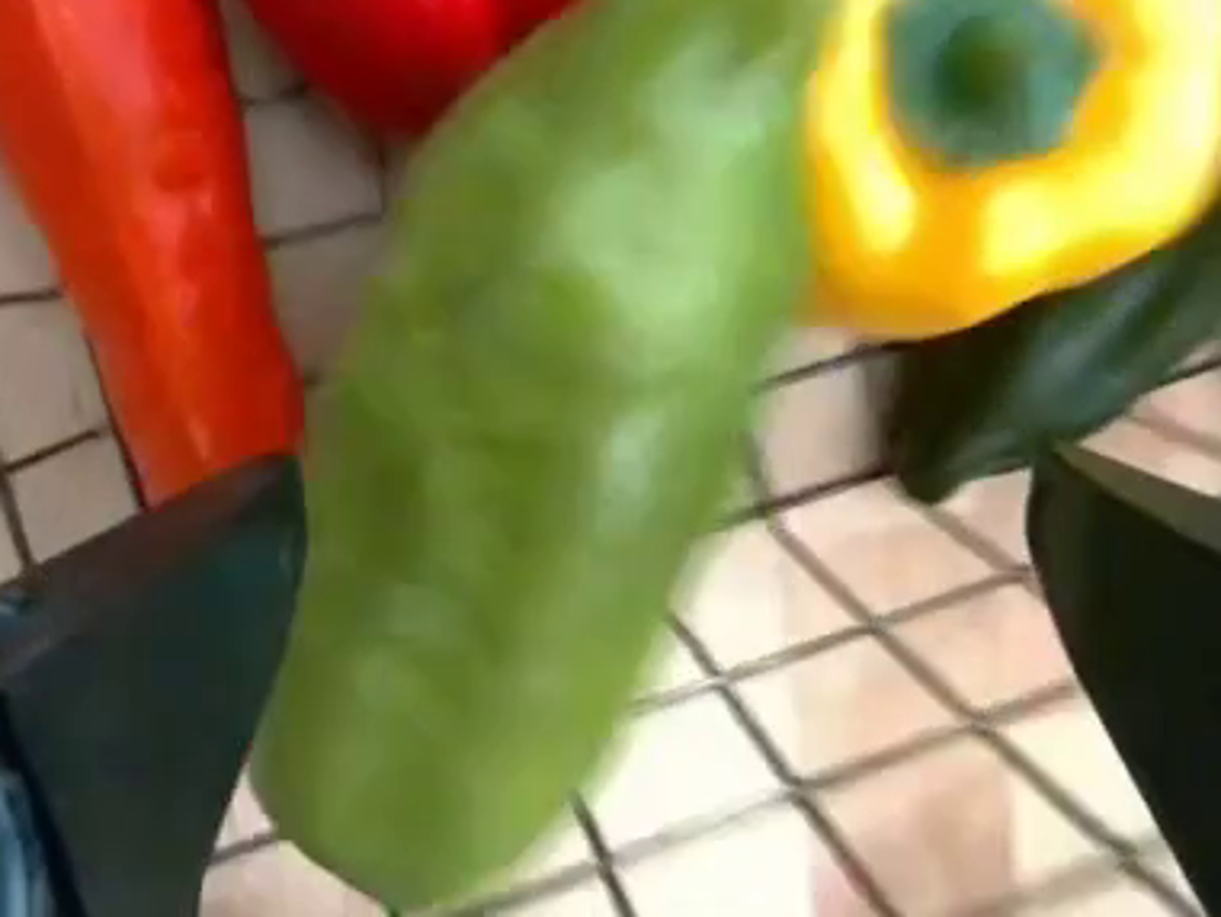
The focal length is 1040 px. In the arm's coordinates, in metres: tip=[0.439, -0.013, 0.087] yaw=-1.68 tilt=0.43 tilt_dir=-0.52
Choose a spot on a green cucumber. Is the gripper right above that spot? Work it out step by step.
Green cucumber: at (533, 408)
Going straight down, the gripper lands at: (657, 521)
Gap right in the image ≈ -0.014 m
Gap up in the image ≈ 0.012 m
Image right, in the arm's axes = (cos(yaw), sin(yaw)) = (cos(-1.68), sin(-1.68)) = (-0.109, -0.994)
Image up, in the arm's axes = (-sin(yaw), cos(yaw)) = (0.994, -0.109)
Move = gap right × image right + gap up × image up = -0.014 × (-0.109, -0.994) + 0.012 × (0.994, -0.109) = (0.013, 0.013) m
Target = tip + move = (0.439, -0.013) + (0.013, 0.013) = (0.452, 0.000) m
Length of the move = √(0.013² + 0.013²) = 0.018 m
Lined up (within 0.02 m)? 0.018 < 0.02, so yes
